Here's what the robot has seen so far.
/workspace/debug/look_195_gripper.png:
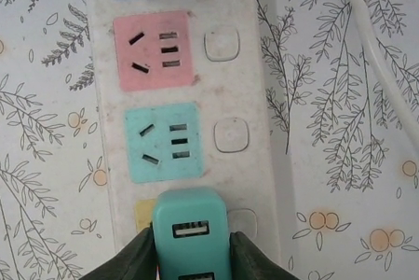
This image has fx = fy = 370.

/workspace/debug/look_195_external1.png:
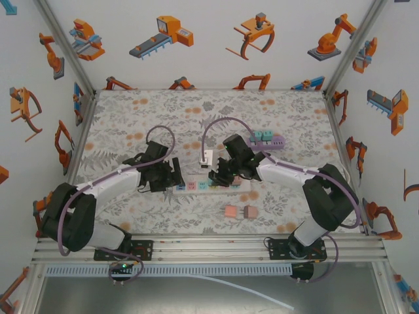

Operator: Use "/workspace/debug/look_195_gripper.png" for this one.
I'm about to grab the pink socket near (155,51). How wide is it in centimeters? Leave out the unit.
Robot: 3.3
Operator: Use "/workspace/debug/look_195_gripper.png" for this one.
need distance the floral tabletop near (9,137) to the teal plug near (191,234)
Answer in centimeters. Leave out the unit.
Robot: 12.8
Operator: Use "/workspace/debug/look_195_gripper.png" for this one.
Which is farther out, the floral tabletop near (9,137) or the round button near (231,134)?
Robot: floral tabletop
